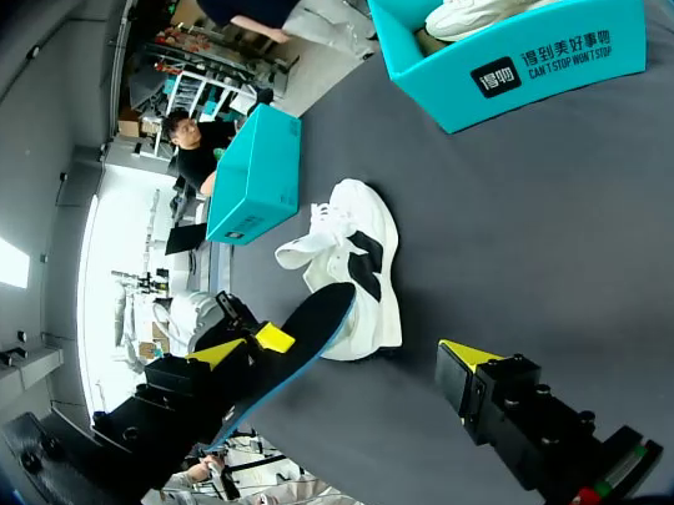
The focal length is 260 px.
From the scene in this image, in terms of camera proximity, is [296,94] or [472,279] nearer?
[472,279]

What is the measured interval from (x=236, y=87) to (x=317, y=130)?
2.961 meters

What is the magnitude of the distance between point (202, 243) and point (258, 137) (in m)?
1.154

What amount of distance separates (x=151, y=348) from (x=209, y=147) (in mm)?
3632

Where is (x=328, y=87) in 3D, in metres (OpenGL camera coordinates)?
(-0.085, 1.533, -2.099)

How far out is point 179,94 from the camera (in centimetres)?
258.5

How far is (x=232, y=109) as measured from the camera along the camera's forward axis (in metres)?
3.281

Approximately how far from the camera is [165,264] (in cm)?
354.4

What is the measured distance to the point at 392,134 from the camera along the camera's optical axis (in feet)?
1.387

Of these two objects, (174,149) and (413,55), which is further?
(174,149)

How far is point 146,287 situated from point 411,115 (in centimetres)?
182.2

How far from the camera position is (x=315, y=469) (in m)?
0.460

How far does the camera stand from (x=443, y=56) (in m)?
0.202

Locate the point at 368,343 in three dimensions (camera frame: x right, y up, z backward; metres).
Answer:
(0.042, -0.121, -0.332)

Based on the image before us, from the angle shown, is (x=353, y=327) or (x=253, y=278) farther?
(x=253, y=278)

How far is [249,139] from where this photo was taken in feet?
2.459

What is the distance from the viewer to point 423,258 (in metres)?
0.353

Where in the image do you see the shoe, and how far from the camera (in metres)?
(376,242), 0.376 metres
